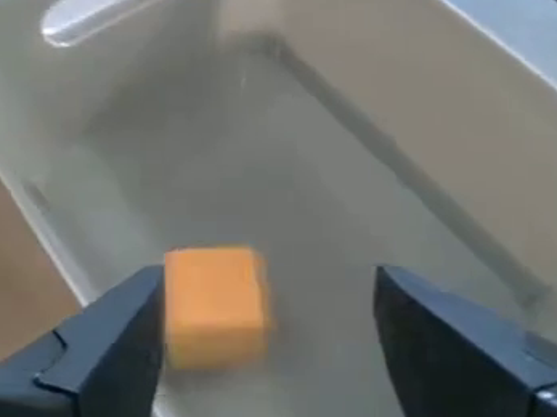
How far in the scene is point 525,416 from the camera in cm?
6.5

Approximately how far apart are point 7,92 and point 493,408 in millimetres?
169

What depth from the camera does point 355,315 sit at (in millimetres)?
202

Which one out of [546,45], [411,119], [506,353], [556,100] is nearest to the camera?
[506,353]

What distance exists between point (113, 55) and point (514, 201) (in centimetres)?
15.6

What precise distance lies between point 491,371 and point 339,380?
0.427 feet

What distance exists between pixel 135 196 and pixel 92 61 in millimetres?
57

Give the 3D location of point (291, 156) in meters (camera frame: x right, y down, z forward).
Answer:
(0.005, -0.023, 0.228)

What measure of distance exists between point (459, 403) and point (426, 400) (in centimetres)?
1.0

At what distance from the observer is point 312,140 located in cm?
23.1

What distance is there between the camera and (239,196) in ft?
0.715

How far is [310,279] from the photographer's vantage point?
20.6 centimetres

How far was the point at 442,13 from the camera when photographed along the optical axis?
0.163m

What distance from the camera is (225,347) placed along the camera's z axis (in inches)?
6.77

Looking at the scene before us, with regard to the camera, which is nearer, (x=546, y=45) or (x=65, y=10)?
(x=65, y=10)

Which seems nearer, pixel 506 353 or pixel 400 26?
pixel 506 353

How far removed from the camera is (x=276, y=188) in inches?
8.70

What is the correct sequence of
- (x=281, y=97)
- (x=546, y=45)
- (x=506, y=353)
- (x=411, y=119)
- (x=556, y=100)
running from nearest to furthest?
(x=506, y=353) → (x=556, y=100) → (x=411, y=119) → (x=281, y=97) → (x=546, y=45)

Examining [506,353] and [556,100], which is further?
[556,100]

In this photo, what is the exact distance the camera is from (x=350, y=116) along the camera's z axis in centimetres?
22.9

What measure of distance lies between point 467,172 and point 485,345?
13.3cm

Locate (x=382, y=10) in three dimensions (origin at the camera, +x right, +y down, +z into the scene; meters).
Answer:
(0.035, -0.068, 0.181)

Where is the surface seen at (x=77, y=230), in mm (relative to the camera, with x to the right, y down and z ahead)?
(-83, 9, 208)
